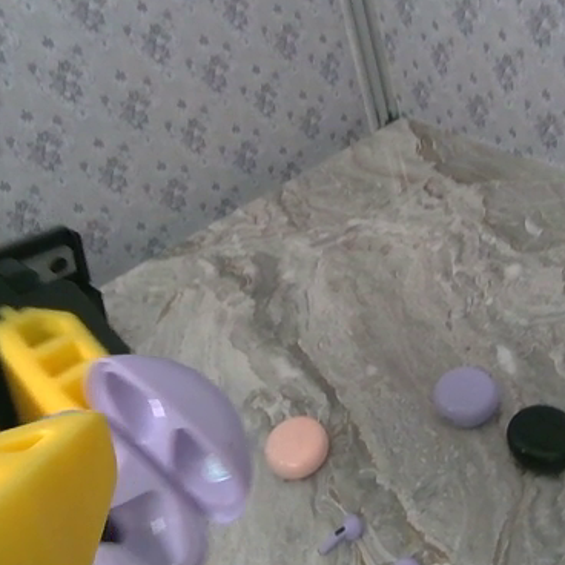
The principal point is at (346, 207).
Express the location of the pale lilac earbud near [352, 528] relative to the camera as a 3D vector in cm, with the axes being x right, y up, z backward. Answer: 0.4, -21.3, -39.6
